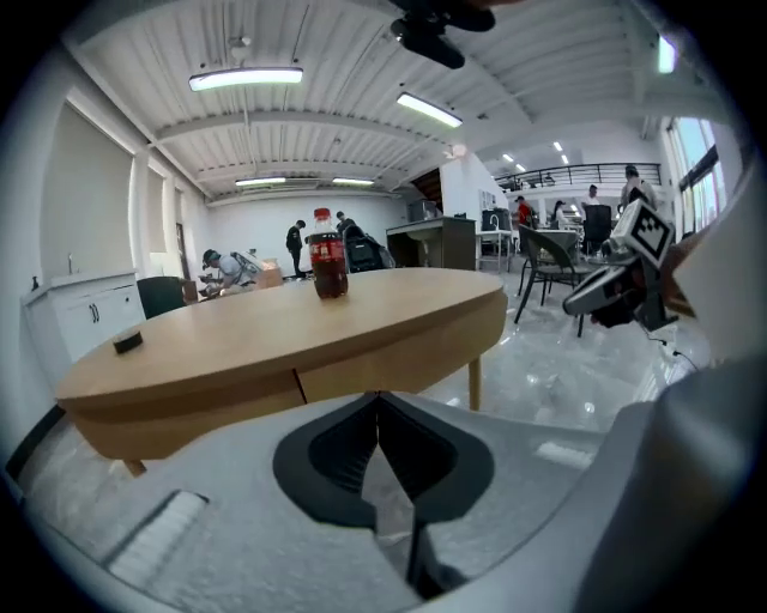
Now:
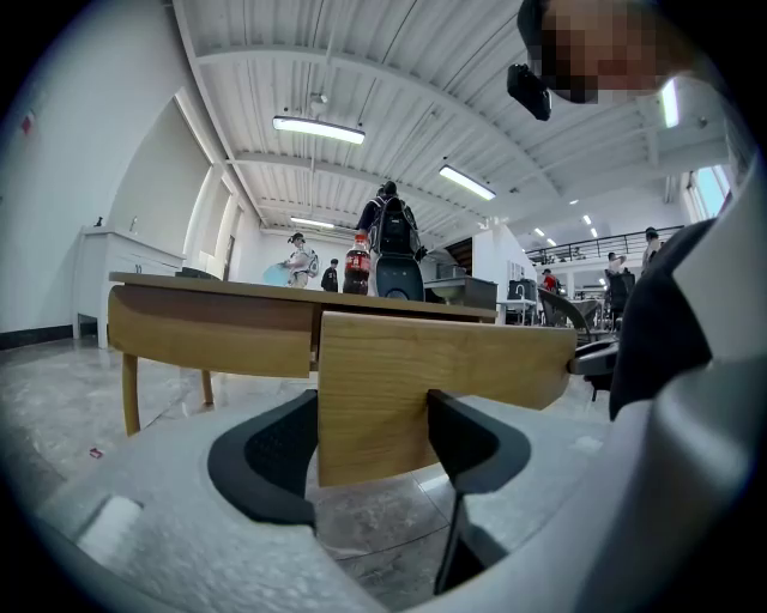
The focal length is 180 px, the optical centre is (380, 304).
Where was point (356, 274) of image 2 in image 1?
[327, 266]
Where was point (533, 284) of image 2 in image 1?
[507, 213]
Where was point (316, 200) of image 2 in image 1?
[260, 155]
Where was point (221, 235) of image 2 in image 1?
[166, 226]
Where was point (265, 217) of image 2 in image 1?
[208, 190]
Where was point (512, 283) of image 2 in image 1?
[485, 213]
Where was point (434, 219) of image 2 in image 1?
[395, 153]
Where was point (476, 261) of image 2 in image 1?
[445, 193]
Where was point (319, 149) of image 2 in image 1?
[251, 98]
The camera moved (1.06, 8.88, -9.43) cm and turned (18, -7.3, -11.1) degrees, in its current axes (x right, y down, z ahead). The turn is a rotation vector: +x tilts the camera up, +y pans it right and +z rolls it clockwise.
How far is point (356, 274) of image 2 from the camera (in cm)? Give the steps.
Match in image 1: (327, 266)
Lens distortion: small
With the camera's turn undone = (327, 266) rotated by (-18, 7.3, 11.1) degrees = (355, 316)
Disparity in y = 316 − 274 = 42 px
Pixels from centre = 316 − 304 = 12 px
Depth = (focal length × move down − pixels from centre × move ahead) / disparity = (180 × 8.88 − 12 × (-9.43)) / 42 = (1598.4 − (-113.16)) / 42 = 1711.56 / 42 = 40.8 cm
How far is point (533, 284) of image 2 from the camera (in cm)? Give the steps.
Match in image 1: (507, 213)
Lens distortion: too large to triangulate
Depth by eye ≈ 332.6 cm
